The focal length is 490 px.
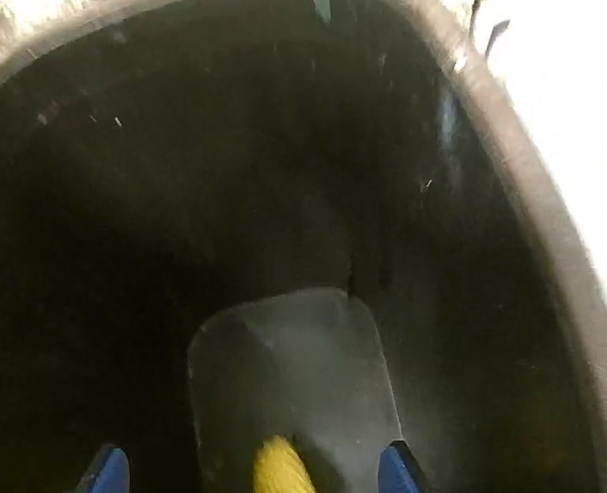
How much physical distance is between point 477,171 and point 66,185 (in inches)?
7.30

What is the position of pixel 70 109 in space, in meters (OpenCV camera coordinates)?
(-0.101, -0.065, 0.194)

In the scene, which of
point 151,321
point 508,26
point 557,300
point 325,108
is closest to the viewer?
point 557,300

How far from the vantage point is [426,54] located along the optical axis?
0.15m

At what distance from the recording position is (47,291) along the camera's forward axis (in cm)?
21.7

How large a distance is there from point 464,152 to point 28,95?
172 mm

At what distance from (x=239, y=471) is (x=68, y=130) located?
0.27 meters

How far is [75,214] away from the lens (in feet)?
0.76

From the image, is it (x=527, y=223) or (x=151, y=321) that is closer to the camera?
(x=527, y=223)

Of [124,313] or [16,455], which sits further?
[124,313]

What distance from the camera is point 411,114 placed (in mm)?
175

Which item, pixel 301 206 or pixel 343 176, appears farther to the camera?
pixel 301 206

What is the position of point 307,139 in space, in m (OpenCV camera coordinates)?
(0.002, -0.053, 0.237)

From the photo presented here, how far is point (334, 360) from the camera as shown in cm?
36.7

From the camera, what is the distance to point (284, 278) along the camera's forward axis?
1.209 feet

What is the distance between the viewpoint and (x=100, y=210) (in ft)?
0.81

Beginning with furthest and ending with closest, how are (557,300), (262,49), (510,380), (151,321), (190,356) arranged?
(190,356) → (151,321) → (262,49) → (510,380) → (557,300)

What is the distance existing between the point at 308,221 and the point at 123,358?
14.5cm

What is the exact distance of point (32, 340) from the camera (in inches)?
7.70

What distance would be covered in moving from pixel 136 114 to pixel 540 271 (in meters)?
0.18

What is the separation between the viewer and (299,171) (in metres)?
0.26

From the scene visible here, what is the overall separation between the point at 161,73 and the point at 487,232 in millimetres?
147

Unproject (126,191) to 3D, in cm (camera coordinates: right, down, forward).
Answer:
(-9.4, -3.1, 24.8)
